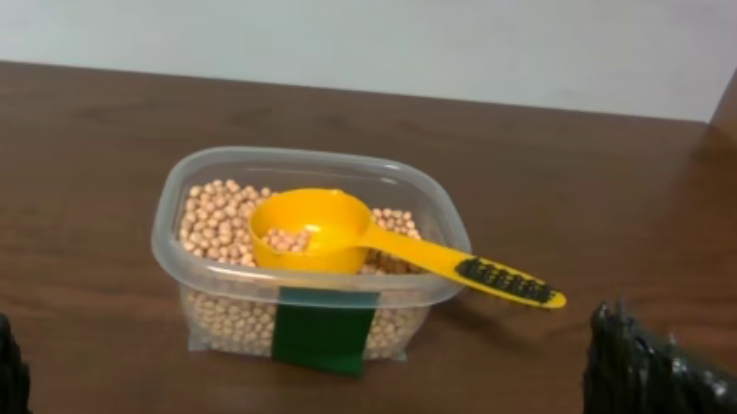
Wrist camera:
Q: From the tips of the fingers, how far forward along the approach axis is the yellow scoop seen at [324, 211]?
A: 215 mm.
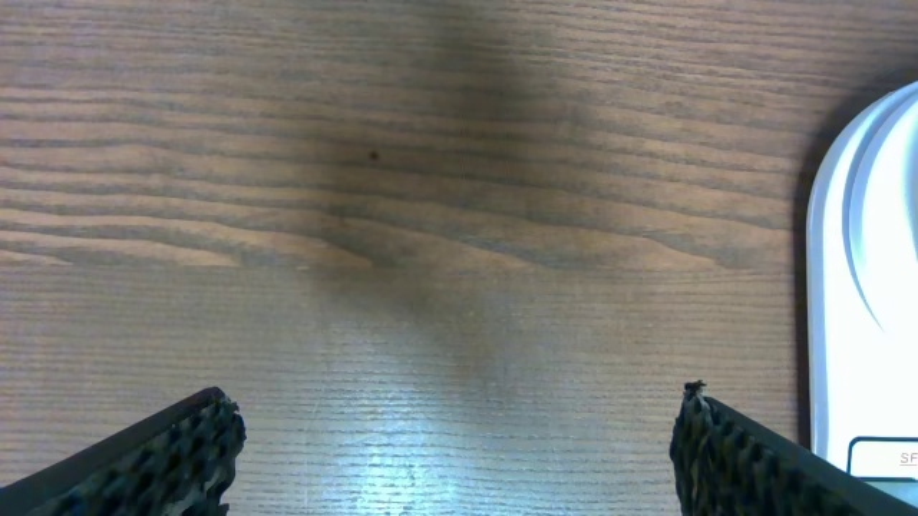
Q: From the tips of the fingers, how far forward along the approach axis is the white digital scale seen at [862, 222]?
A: 109 mm.
